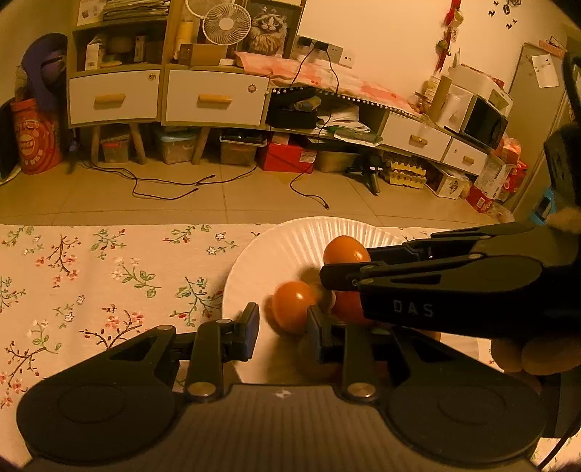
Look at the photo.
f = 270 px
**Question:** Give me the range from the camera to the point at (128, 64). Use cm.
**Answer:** about 66.5cm

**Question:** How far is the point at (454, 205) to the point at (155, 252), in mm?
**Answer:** about 1682mm

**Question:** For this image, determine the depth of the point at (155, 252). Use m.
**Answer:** about 0.224m

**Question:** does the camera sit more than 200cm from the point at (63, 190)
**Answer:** no

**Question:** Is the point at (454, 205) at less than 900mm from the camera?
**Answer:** no

